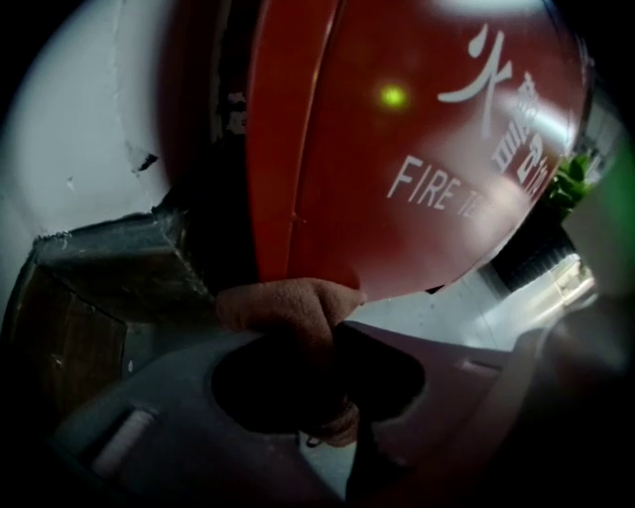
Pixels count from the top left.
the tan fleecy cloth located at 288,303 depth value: 3.4 inches
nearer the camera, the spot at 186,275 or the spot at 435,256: The spot at 186,275
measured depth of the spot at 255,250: 2.7 inches
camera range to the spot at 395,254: 3.8 inches
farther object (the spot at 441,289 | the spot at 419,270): The spot at 441,289
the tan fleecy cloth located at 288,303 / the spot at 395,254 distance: 3.0 inches
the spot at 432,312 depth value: 9.5 inches
